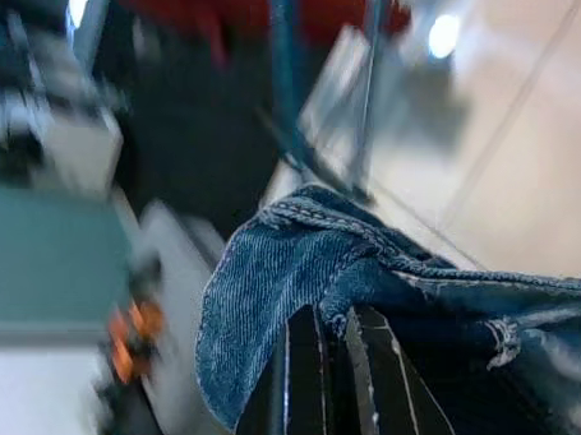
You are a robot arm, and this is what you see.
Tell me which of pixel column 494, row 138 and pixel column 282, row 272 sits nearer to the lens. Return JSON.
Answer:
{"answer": "pixel column 282, row 272"}
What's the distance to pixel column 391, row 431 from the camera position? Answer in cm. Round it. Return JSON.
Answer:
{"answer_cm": 7}
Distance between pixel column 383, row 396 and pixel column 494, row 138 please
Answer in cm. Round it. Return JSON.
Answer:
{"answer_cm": 104}
